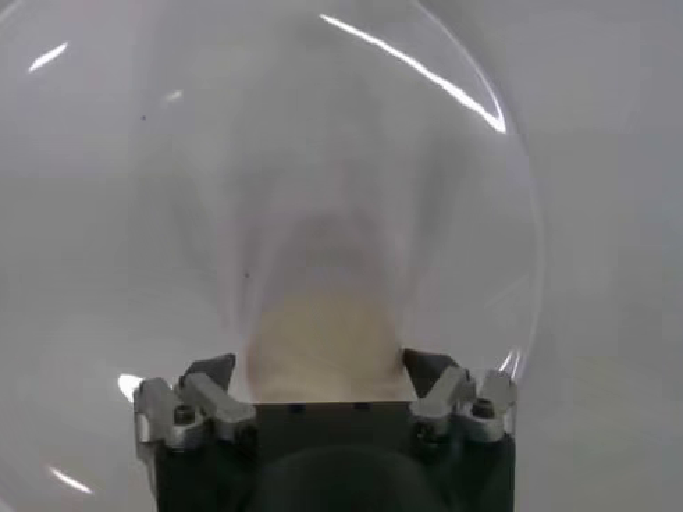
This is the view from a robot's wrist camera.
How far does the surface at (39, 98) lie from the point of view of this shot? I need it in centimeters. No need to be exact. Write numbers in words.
twenty-two centimetres
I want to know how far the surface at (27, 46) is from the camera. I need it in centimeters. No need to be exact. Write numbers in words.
twenty-one centimetres
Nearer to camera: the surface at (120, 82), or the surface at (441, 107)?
the surface at (120, 82)
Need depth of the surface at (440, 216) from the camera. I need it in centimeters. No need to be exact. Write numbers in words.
twenty-seven centimetres
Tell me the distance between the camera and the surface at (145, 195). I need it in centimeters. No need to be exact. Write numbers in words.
twenty-four centimetres
